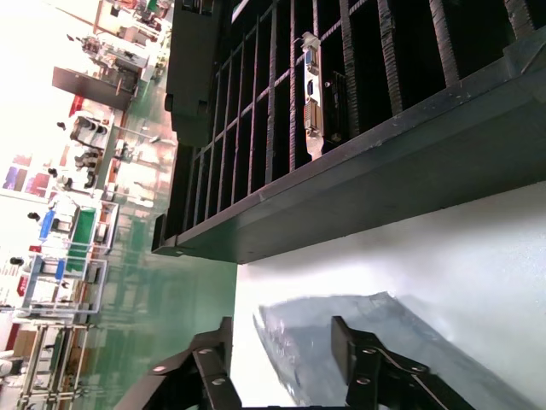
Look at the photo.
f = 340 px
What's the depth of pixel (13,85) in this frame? approximately 6014mm
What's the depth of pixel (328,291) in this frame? approximately 420mm
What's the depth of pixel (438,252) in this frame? approximately 315mm
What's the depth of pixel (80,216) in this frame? approximately 5771mm
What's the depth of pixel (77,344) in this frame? approximately 5439mm
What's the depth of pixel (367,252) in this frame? approximately 384mm
